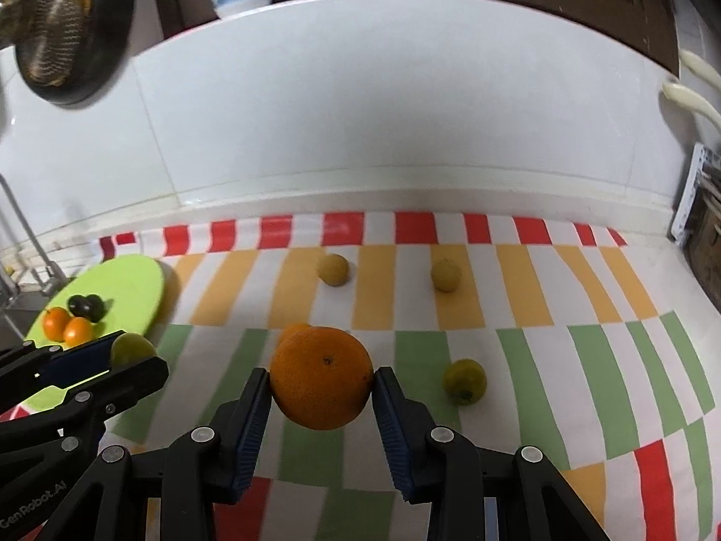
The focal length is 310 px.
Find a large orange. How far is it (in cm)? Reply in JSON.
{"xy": [321, 371], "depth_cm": 10.7}
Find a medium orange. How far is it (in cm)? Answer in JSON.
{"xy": [56, 317], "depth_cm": 24.7}
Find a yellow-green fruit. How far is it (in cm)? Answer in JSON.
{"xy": [464, 378], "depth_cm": 16.0}
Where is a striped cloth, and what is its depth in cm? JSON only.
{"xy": [307, 532], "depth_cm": 12.9}
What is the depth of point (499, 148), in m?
0.26
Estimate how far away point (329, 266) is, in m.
0.26
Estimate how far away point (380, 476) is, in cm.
14.8
